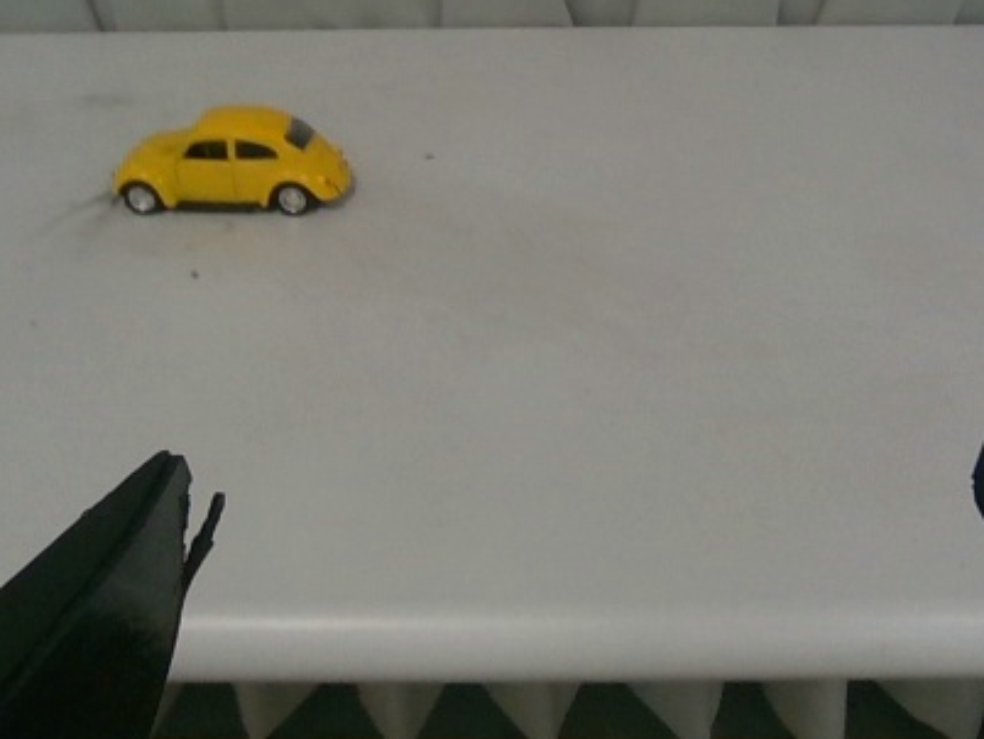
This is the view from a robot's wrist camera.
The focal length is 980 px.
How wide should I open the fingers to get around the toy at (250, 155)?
Roughly 4.8 cm
